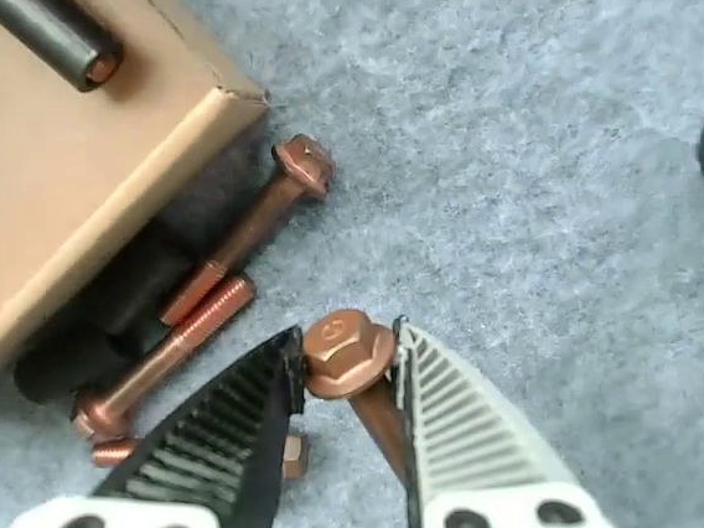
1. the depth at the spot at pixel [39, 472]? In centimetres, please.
approx. 19.9 centimeters
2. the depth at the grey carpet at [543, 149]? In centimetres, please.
approx. 16.7 centimeters
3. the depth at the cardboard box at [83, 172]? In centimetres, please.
approx. 16.8 centimeters
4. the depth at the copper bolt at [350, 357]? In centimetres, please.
approx. 12.1 centimeters
